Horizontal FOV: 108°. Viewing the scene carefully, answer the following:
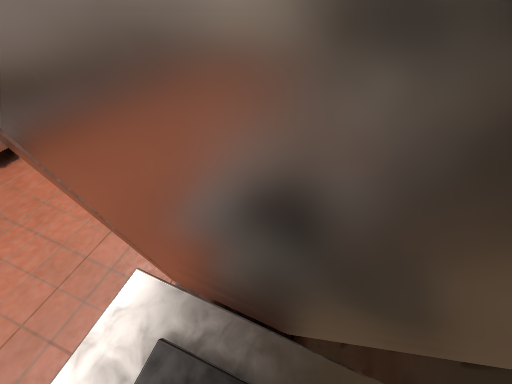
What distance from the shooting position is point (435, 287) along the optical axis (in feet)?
0.51

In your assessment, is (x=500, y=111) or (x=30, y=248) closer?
(x=500, y=111)

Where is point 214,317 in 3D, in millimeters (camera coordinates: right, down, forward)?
(-91, 276, 405)

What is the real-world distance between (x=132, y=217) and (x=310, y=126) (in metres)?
0.37

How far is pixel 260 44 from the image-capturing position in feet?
0.24

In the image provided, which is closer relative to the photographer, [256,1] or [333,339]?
[256,1]

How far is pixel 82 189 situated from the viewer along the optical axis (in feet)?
1.07

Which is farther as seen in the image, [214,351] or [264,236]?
[214,351]

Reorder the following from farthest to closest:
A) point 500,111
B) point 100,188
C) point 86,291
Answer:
point 86,291 → point 100,188 → point 500,111

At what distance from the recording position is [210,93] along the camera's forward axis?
0.314 ft

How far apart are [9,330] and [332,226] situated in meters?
1.78

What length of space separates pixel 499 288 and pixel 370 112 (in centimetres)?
16.5

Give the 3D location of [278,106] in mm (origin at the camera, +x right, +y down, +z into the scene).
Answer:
(11, -41, 88)

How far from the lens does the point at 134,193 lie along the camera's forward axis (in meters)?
0.25

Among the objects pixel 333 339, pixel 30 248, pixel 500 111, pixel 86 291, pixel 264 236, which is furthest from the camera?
pixel 30 248

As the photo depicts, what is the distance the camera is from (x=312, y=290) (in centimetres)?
28.3

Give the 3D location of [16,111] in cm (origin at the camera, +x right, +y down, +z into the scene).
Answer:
(-24.8, -8.3, 19.1)

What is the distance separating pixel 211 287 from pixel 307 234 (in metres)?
0.69

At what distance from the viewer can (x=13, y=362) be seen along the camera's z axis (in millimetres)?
927

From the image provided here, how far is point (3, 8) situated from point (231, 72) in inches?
5.47

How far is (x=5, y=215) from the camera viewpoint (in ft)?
4.37

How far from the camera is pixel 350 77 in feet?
0.23

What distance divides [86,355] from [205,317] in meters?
0.22
